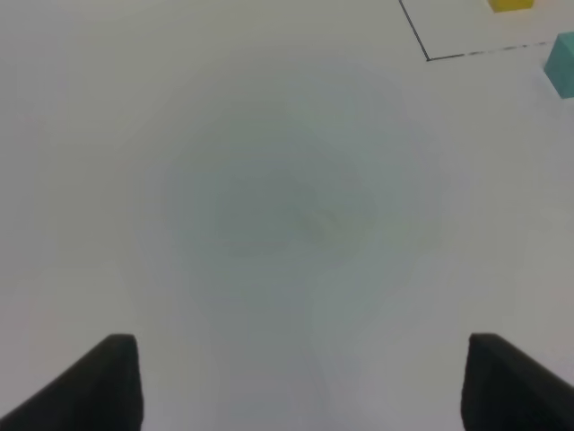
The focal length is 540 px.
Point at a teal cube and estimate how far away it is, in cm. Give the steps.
Pixel: (559, 67)
Edges: (559, 35), (559, 93)
Apparent size = 93 - 35 = 58 px
True size ≈ 5.2 cm
Depth = focal length · true size / apparent size = 540 · 5.2 / 58 = 48.4 cm
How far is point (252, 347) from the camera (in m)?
0.355
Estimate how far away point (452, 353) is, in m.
0.354
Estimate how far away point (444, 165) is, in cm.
44.5
